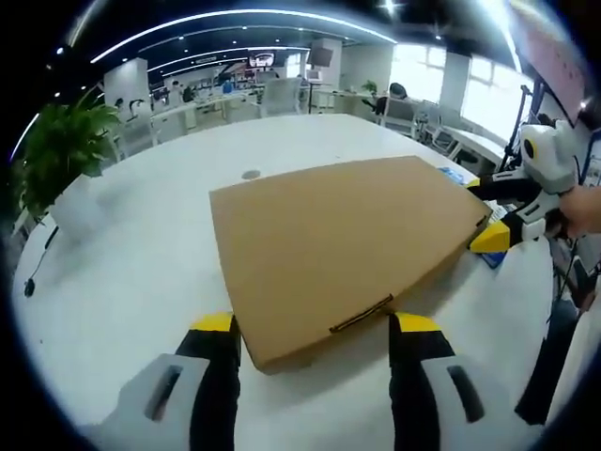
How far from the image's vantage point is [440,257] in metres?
0.123

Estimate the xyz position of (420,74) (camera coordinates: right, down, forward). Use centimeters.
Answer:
(254.2, -362.2, 306.6)

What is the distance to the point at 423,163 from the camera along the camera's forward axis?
244 millimetres

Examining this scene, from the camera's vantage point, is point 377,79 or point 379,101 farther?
point 377,79

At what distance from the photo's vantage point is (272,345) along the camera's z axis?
0.081 m

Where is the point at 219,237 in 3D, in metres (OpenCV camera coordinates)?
(-0.067, 0.006, 0.132)

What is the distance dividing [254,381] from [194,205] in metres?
0.292

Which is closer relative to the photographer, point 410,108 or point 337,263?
point 337,263

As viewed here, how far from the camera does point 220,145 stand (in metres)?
0.537

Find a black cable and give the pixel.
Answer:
(33,272)

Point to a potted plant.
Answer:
(61, 146)

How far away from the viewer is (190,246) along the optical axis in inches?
9.26

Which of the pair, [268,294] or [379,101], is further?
[379,101]

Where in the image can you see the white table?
[141,272]

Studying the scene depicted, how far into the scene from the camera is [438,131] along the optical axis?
1.865m

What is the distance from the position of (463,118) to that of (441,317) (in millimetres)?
4515

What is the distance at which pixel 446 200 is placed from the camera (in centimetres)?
17.9

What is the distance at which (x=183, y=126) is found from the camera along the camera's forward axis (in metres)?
2.261

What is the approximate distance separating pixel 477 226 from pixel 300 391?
0.227 m

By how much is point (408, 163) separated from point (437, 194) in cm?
7.0

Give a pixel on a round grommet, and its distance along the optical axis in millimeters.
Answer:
(250, 175), 382 millimeters

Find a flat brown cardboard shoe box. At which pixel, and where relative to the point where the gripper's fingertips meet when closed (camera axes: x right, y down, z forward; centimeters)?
(347, 240), offset (2.7, -4.3, 0.8)
